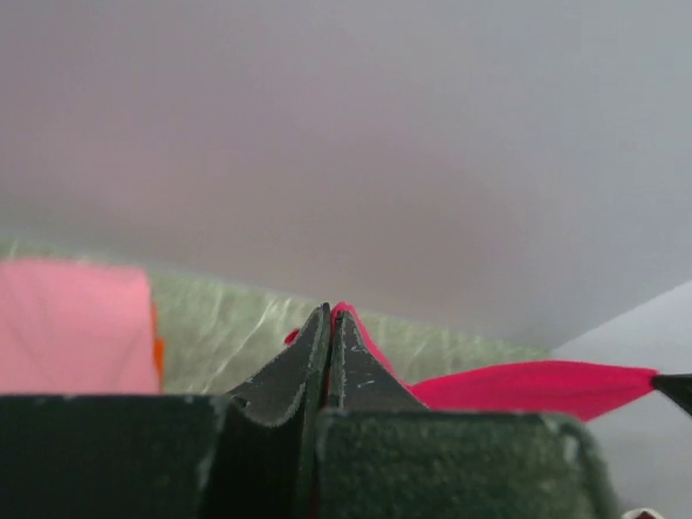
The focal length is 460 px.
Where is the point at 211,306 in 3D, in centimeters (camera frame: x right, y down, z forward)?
(-17.3, 6.0, 59.0)

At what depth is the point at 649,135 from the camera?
0.520 metres

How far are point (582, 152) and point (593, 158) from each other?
0.021 m

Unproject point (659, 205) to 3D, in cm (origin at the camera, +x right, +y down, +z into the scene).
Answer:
(44.6, -7.7, 63.8)

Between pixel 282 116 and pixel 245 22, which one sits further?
pixel 282 116

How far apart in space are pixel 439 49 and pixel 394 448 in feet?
1.382

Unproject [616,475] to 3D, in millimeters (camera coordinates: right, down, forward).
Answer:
(531, 423, 876)

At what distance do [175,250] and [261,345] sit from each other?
0.163m

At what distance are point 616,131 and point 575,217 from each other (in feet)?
0.498

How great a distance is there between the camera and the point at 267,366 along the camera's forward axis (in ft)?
0.318

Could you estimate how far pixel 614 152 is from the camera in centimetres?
53.6

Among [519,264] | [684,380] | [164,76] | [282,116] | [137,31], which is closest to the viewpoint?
[137,31]

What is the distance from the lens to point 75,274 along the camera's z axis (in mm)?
466

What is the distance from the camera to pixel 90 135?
1.363ft

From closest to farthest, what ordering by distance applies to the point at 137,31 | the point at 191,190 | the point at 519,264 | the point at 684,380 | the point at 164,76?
the point at 137,31 → the point at 164,76 → the point at 191,190 → the point at 684,380 → the point at 519,264

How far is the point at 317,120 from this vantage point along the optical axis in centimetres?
44.0

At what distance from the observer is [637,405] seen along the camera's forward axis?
2.868ft

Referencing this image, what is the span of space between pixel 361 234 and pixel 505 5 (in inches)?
11.93

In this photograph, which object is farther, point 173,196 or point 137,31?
point 173,196

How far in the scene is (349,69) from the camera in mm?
400

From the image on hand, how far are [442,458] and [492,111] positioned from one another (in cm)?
48.1

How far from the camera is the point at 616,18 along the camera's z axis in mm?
393

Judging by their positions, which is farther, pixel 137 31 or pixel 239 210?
pixel 239 210
